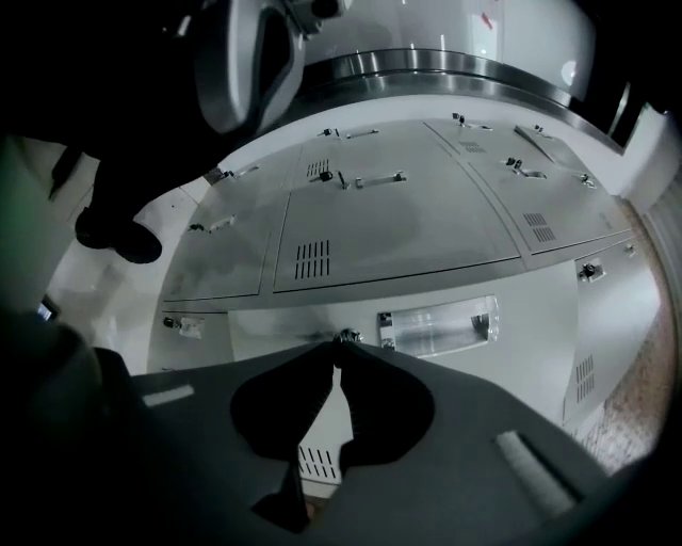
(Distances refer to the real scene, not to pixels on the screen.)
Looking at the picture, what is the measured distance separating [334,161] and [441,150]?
0.955 ft

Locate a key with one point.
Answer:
[344, 337]

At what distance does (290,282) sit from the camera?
257mm

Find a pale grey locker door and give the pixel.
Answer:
(533, 369)

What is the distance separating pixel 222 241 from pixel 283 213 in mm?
191

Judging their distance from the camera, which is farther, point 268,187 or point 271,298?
point 268,187

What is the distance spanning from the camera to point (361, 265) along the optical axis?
0.240m

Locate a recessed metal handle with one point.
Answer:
(437, 326)

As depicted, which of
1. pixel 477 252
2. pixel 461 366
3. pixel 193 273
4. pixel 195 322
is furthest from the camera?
pixel 193 273

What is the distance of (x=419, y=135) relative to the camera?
1.228 feet

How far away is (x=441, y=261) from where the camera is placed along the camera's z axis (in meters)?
0.212

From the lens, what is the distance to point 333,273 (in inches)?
9.65

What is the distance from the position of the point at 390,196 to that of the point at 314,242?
0.555 ft

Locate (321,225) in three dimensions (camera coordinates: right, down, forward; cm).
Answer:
(-3.8, -8.5, 29.3)

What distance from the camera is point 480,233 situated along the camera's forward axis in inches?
8.40

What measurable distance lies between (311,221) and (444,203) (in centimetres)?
25.4

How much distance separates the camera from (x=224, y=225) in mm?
392

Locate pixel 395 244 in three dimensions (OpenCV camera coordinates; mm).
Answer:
(84, -41, 240)

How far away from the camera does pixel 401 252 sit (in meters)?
0.233

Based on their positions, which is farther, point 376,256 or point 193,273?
point 193,273
